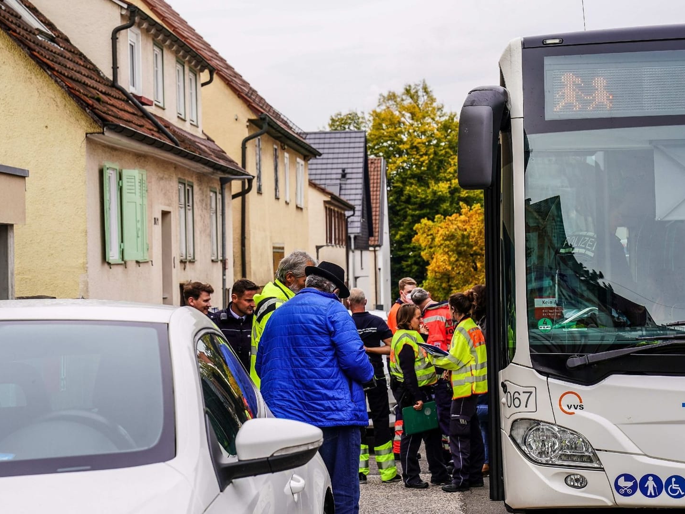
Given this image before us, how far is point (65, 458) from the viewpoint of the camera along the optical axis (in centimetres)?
311

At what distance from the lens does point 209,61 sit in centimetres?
2962

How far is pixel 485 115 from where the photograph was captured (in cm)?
555

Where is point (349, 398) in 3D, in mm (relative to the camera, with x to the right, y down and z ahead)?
(43, 818, 6266)

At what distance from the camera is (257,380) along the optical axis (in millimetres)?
7820

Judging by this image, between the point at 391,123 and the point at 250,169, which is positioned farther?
the point at 391,123

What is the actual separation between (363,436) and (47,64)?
7564 millimetres

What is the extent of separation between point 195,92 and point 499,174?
65.1 ft

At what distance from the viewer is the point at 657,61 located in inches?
232

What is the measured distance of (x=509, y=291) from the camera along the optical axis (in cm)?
587

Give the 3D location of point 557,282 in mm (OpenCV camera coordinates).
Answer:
(1132, 136, 5667)

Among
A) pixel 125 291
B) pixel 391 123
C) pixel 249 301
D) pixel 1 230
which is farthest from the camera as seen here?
pixel 391 123

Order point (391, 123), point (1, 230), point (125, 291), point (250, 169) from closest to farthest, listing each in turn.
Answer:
point (1, 230)
point (125, 291)
point (250, 169)
point (391, 123)

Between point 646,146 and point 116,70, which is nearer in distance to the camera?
point 646,146

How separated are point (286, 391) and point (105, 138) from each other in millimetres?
10829

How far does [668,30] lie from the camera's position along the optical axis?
19.4 feet

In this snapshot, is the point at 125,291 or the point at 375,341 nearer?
the point at 375,341

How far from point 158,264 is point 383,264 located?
46.0 metres

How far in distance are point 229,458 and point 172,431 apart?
24 cm

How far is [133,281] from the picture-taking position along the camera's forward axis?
59.3 feet

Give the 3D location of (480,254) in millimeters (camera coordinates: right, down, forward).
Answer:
(6254, -97, 48992)

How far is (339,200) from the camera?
46786 millimetres

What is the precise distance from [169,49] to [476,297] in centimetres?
1462
